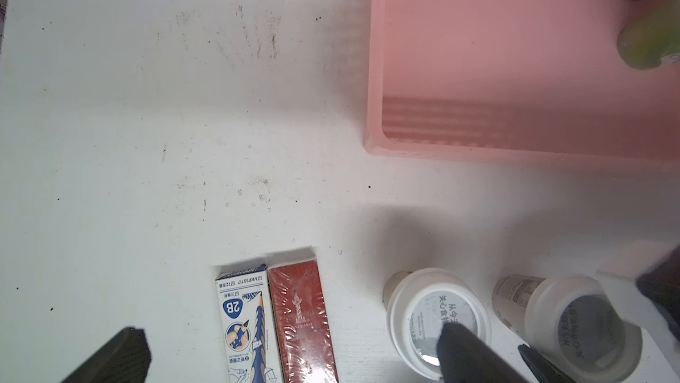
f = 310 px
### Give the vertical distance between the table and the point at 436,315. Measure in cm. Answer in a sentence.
Relative to the table, the height of the point at 436,315 is 7.2 centimetres.

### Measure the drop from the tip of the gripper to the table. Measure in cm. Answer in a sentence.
The tool tip's height over the table is 20.9 centimetres.

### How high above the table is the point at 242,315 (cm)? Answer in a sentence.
The point at 242,315 is 1.7 centimetres above the table.

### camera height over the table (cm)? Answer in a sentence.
The lens's height over the table is 31.0 centimetres.

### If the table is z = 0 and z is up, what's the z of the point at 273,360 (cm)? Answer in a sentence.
The point at 273,360 is 1.8 centimetres above the table.

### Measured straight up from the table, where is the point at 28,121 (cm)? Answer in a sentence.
Measured up from the table, the point at 28,121 is at 0.0 centimetres.

